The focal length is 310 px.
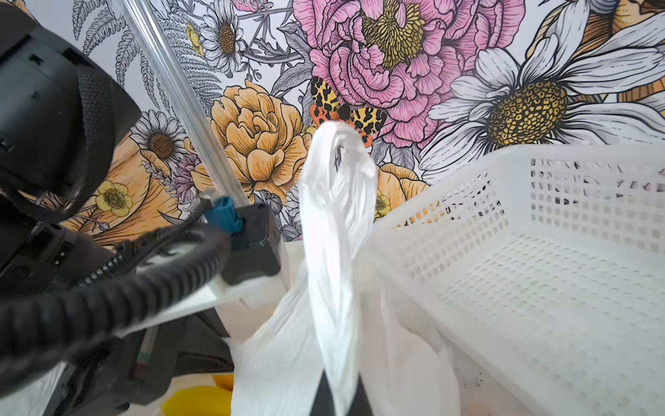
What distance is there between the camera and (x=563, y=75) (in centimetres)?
39.9

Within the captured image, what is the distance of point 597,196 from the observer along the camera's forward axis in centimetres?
33.1

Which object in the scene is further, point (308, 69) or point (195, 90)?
point (195, 90)

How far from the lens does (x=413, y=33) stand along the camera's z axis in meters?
0.460

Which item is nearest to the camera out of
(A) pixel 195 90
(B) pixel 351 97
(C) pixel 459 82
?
(C) pixel 459 82

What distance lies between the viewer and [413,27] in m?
0.457

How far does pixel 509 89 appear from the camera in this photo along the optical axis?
43.5 centimetres

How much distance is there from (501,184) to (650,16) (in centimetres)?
23.1

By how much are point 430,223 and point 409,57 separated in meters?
0.252

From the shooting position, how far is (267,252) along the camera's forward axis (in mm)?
157

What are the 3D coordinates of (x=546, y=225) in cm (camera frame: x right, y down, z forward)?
(27.4, 2.1, 39.0)

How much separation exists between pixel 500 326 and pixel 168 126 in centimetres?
70.9

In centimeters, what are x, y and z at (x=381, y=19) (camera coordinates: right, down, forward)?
(7.6, -27.2, 47.3)

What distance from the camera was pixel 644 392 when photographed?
0.218 metres

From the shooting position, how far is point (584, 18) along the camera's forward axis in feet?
1.201

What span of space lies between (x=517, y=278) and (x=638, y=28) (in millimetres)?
306

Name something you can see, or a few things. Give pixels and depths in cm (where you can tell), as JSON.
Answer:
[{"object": "bag handle", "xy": [338, 206]}, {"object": "white perforated basket", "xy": [625, 154], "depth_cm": 29.7}]

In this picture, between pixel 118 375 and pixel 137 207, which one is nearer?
pixel 118 375
